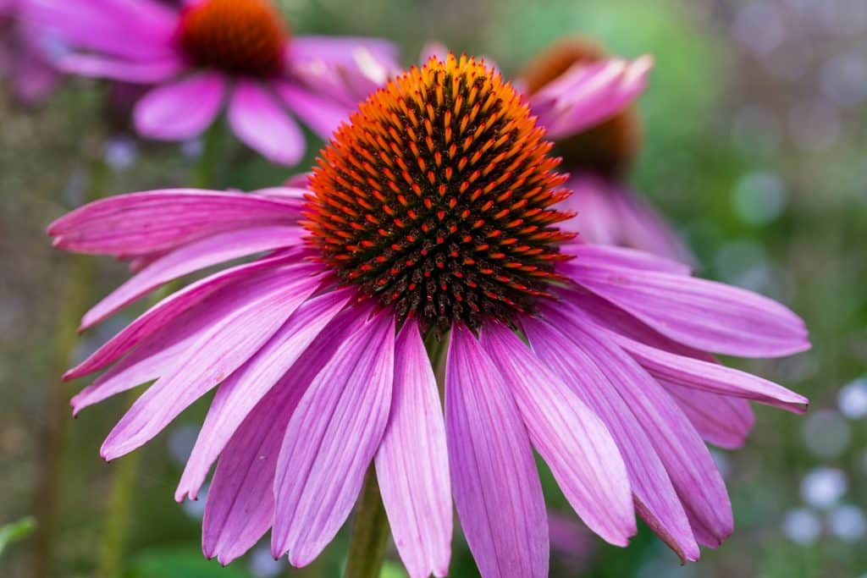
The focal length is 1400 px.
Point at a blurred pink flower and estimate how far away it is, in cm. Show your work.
Position in the image: (599, 141)
Endpoints: (563, 41), (636, 247)
Size in pixels = sqrt((636 - 563)^2 + (247 - 41)^2) = 219 px
Real size: about 4.6 cm
Distance = focal length * real size / size in pixels = 1400 * 4.6 / 219 = 29.4 cm
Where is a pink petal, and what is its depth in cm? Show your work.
Position in the image: (262, 449)
Endpoints: (209, 557), (348, 310)
Size in pixels = sqrt((348 - 209)^2 + (557 - 310)^2) = 283 px
Real size: about 3.1 cm
Distance = focal length * real size / size in pixels = 1400 * 3.1 / 283 = 15.3 cm
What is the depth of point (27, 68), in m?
0.242
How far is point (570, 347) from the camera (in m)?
0.164
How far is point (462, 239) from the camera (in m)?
0.170
